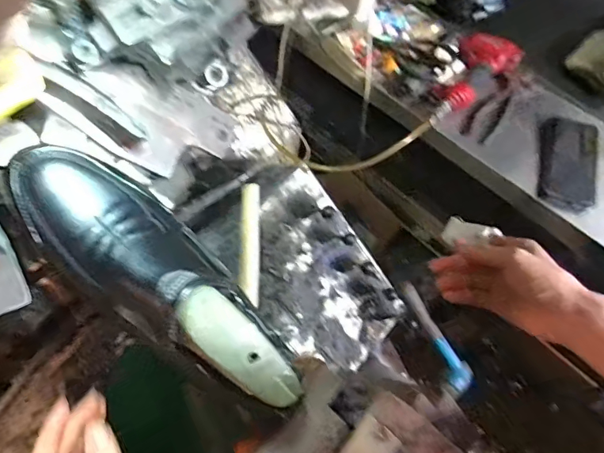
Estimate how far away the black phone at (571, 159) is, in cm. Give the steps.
Opposite edges: (568, 118), (566, 212)
Physical size parallel to the image plane ≈ 16.1 cm
Size in the image = √((568 − 566)² + (212 − 118)²) = 94 px
Focal length ≈ 460 px
Distance from the camera = focal length × physical size ÷ size in the image = 460 × 16.1 ÷ 94 = 78.8 cm
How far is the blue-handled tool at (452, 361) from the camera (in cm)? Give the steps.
Opposite edges: (409, 281), (461, 396)
Physical size parallel to the image plane ≈ 13.0 cm
Size in the image = √((461 − 409)² + (396 − 281)²) = 126 px
Distance from the camera = focal length × physical size ÷ size in the image = 460 × 13.0 ÷ 126 = 47.5 cm
